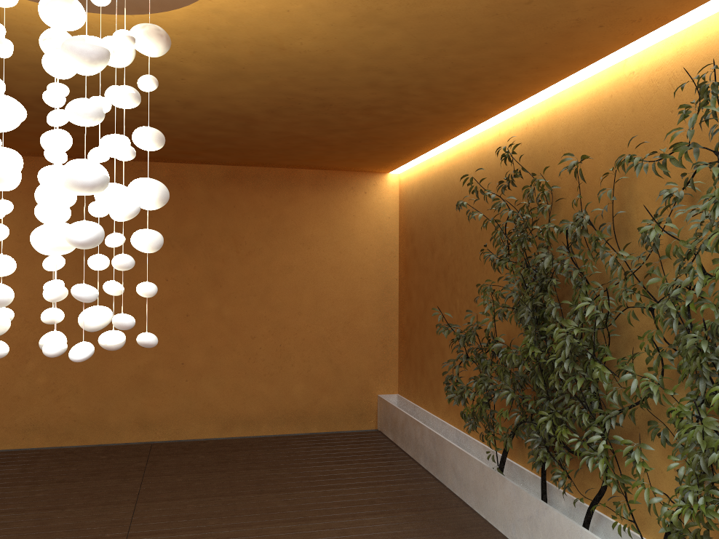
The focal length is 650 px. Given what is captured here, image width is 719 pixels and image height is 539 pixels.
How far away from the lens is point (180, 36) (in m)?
3.30

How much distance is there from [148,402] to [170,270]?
56.2 inches

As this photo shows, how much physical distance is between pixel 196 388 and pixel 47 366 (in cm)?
152

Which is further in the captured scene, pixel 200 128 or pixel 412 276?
pixel 412 276

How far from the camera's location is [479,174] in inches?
215

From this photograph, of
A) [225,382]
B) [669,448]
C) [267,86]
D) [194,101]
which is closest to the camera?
[669,448]

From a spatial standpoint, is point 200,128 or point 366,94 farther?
point 200,128

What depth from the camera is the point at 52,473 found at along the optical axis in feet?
18.8

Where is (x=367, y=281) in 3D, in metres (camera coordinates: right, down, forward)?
(0.09, 0.14, 7.51)

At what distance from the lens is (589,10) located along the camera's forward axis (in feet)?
9.70

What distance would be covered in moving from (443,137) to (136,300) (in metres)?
3.67

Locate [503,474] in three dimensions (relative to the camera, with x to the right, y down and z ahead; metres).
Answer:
(1.02, 1.46, 4.58)

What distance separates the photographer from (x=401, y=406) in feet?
24.3

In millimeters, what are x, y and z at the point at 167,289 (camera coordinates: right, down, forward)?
(-2077, 212, 6964)

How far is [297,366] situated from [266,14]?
16.0 ft

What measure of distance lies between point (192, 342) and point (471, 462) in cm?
345

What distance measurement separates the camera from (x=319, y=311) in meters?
7.37

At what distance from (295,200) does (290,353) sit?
1729 millimetres

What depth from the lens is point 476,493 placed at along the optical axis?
487cm

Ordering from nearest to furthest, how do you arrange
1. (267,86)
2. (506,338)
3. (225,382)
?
1. (267,86)
2. (506,338)
3. (225,382)

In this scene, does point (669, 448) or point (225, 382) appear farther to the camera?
point (225, 382)

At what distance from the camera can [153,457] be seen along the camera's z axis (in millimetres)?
6273

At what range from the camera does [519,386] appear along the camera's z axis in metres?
4.29
